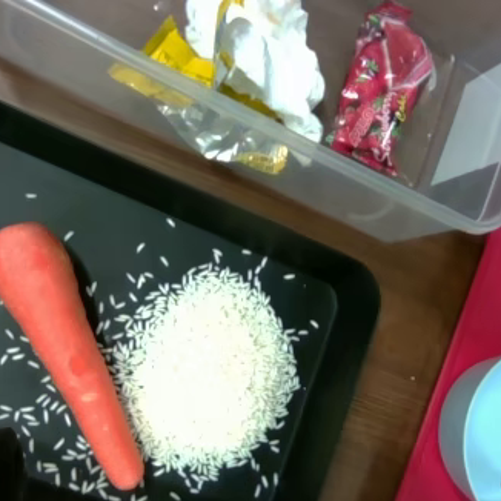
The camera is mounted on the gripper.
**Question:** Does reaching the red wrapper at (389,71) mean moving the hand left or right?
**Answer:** Right.

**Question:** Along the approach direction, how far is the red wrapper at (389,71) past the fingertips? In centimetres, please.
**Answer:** 27.5 cm.

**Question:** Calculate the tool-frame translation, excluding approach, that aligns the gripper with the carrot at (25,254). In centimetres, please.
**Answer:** 12.0 cm left / 2.5 cm down.

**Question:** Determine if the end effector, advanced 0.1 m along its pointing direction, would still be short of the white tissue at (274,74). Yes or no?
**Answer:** Yes.

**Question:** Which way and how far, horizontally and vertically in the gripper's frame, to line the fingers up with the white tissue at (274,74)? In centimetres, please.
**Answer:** 0.3 cm right / 5.2 cm up.

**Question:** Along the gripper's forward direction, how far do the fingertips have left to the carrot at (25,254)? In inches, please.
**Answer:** 6.1 in.

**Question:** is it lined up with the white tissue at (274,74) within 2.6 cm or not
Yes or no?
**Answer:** No.

